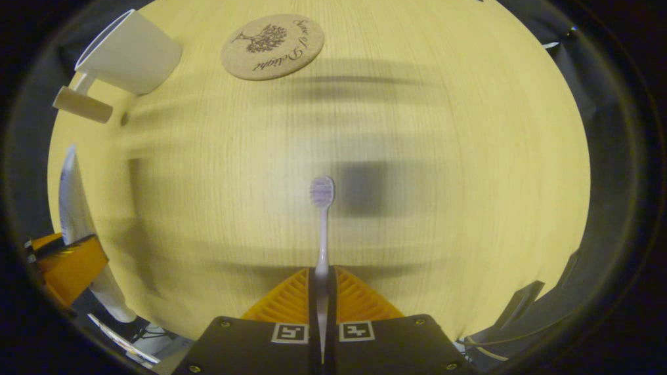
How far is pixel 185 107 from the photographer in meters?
0.132

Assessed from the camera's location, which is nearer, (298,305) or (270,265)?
(298,305)

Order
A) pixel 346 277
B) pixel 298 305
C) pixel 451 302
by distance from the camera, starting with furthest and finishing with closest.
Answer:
1. pixel 451 302
2. pixel 346 277
3. pixel 298 305

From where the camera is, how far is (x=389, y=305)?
89mm

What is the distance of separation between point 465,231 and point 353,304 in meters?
0.109

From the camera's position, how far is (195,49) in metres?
0.130

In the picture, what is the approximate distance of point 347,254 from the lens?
138mm

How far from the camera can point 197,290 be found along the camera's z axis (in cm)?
13.5

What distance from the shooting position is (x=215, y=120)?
5.25 inches

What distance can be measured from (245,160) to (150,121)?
117mm

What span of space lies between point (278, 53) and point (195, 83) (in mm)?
78

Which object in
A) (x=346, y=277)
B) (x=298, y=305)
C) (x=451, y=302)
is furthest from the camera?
(x=451, y=302)

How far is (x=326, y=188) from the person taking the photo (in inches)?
5.34

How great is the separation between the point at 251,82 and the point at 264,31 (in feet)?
0.214

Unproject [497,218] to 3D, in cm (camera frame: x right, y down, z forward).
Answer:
(14.2, 3.2, 14.0)

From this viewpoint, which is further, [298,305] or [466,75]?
[466,75]

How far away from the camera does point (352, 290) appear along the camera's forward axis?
10.6 centimetres

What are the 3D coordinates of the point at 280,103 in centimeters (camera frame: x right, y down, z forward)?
(-3.7, -6.8, 13.5)

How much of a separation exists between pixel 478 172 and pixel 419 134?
0.062 m

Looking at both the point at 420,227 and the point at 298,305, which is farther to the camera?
the point at 420,227

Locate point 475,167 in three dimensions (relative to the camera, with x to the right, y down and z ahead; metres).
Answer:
(0.113, -0.016, 0.139)

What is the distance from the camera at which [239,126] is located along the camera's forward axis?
0.134 m

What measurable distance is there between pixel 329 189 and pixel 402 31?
0.178 meters
